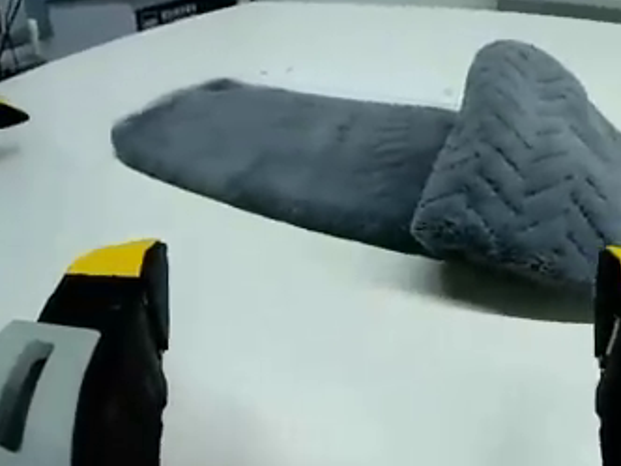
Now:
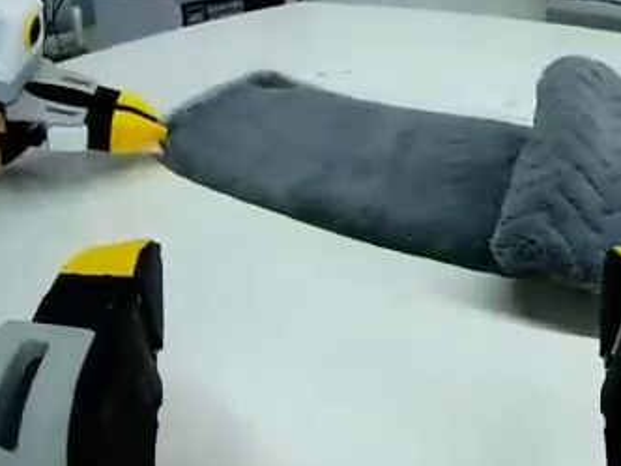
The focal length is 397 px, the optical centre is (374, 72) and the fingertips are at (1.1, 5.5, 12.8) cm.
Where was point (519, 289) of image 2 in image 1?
[446, 271]
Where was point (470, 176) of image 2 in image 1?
[403, 162]
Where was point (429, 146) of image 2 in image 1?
[364, 135]
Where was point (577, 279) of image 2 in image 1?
[494, 259]
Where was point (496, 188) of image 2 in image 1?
[423, 172]
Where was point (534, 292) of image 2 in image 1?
[460, 274]
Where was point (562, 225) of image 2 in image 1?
[479, 207]
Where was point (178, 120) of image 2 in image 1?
[130, 122]
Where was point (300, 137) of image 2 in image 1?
[243, 133]
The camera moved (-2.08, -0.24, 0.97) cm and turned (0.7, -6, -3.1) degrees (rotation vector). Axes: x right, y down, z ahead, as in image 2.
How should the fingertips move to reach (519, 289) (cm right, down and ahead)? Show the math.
Same point in image 1: (446, 271)
Lens distortion: too large to triangulate
Depth ≈ 16.6 cm
Right of the camera ≈ 7.2 cm
Down from the camera ≈ 10.8 cm
From the fingertips = (right, down, depth) − fingertips = (7.2, 10.8, 16.6) − (1.1, 5.5, 12.8) = (6.1, 5.3, 3.8) cm
Between the fingers? no
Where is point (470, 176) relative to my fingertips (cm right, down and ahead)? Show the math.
Same point in image 1: (403, 162)
Lens distortion: too large to triangulate
Depth ≈ 24.1 cm
Right of the camera ≈ 6.1 cm
Down from the camera ≈ 6.6 cm
From the fingertips = (right, down, depth) − fingertips = (6.1, 6.6, 24.1) − (1.1, 5.5, 12.8) = (5.0, 1.1, 11.3) cm
Between the fingers? no
